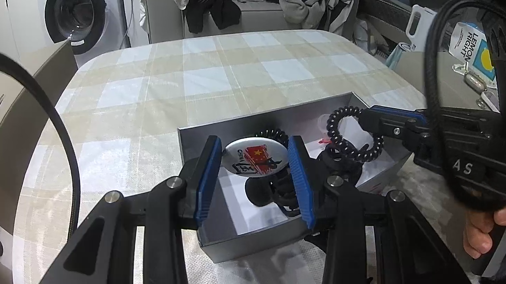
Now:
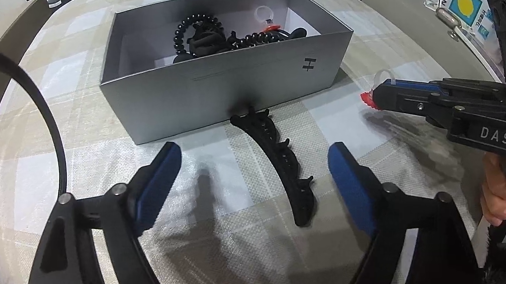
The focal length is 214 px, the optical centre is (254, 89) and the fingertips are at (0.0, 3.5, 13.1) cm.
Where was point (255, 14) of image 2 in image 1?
[317, 123]
